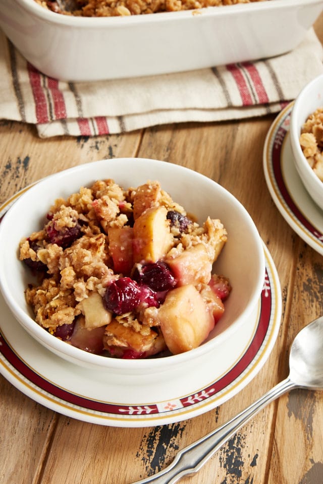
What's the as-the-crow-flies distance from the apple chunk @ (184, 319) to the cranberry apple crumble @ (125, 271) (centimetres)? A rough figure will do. 4 cm.
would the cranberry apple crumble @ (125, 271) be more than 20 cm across No.
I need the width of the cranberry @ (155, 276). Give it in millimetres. 14 mm.
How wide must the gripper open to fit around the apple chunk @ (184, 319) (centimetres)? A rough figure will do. 3 cm.
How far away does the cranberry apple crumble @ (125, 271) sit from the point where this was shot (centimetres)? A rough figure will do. 40 cm.
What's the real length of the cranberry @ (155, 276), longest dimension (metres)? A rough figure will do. 0.02 m.
